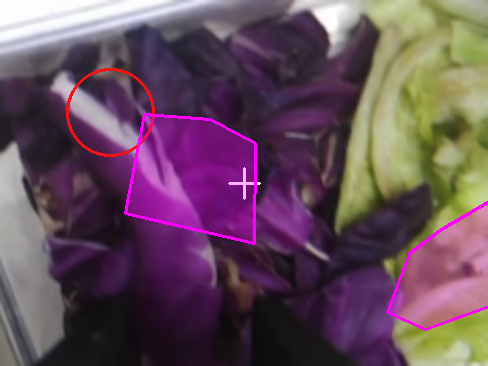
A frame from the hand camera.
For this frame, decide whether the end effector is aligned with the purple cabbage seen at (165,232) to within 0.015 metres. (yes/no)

no

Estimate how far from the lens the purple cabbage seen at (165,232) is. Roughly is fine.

I'd estimate 0.11 metres.

